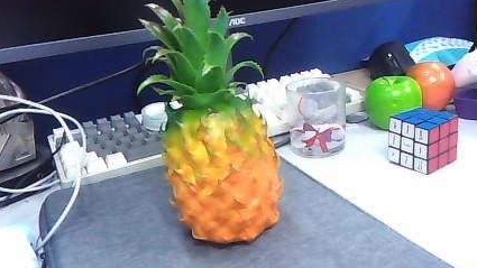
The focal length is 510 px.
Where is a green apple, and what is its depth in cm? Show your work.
Position in the image: (392, 94)
Edges: (367, 113), (414, 80)
Apparent size = √((414 − 367)² + (113 − 80)²) = 57 px
Physical size ≈ 8.0 cm
Depth = focal length × physical size ÷ apparent size = 510 × 8.0 ÷ 57 = 71.6 cm
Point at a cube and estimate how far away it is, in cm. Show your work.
Position in the image: (422, 134)
Edges: (389, 138), (457, 143)
Apparent size = √((457 − 389)² + (143 − 138)²) = 68 px
Physical size ≈ 7.9 cm
Depth = focal length × physical size ÷ apparent size = 510 × 7.9 ÷ 68 = 59.2 cm
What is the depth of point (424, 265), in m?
0.393
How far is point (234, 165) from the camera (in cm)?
41.7
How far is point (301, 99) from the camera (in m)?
0.652
